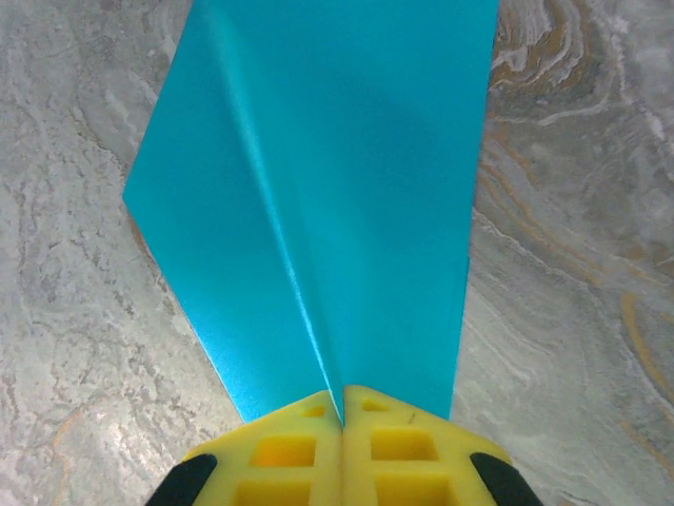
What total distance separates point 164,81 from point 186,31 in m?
0.020

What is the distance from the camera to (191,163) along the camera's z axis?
0.389 feet

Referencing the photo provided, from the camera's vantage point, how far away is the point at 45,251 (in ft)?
0.385

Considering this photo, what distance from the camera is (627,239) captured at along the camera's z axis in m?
0.102

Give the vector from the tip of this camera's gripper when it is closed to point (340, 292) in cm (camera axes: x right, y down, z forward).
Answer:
(-0.1, -2.6, 1.0)

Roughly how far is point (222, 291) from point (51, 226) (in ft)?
0.191

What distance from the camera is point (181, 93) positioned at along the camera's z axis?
0.417 feet

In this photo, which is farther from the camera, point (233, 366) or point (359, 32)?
point (359, 32)

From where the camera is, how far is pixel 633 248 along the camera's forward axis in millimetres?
102

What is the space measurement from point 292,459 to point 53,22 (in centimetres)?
16.2

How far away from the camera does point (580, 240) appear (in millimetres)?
103

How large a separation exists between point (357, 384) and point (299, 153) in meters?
0.064

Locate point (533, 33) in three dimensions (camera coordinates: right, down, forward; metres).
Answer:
(0.058, -0.065, 0.121)

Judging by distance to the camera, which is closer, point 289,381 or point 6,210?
point 289,381

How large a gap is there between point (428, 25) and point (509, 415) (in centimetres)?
11.0

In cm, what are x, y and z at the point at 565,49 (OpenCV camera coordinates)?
(6.6, -6.0, 11.9)

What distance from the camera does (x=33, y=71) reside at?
0.136 metres

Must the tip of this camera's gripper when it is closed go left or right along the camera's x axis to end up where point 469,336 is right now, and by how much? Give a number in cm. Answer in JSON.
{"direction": "right", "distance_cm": 3.1}

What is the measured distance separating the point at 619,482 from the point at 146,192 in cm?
13.8

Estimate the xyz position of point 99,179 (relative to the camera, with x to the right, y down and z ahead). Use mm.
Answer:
(-71, -22, 122)

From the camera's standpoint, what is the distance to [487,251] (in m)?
0.105

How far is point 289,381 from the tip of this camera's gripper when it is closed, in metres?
0.015

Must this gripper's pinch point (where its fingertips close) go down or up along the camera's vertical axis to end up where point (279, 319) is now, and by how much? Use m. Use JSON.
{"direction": "up", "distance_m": 0.019}

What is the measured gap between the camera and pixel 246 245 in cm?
11.0
